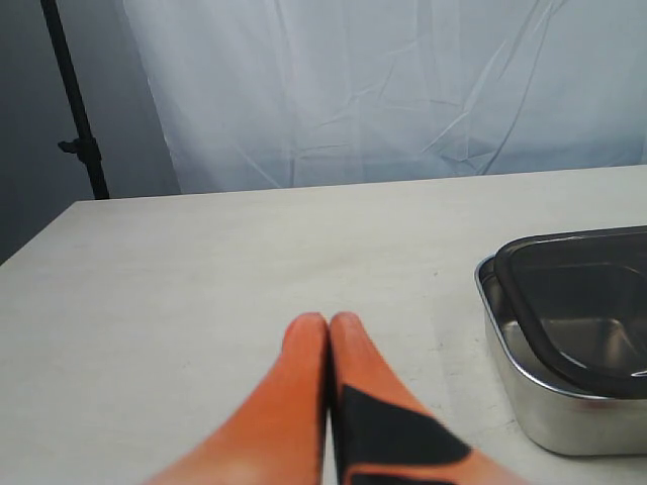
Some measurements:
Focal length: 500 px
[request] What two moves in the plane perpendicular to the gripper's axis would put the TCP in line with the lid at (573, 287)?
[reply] 20 centimetres to the right, then 12 centimetres down
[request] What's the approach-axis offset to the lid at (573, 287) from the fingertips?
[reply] 26 centimetres
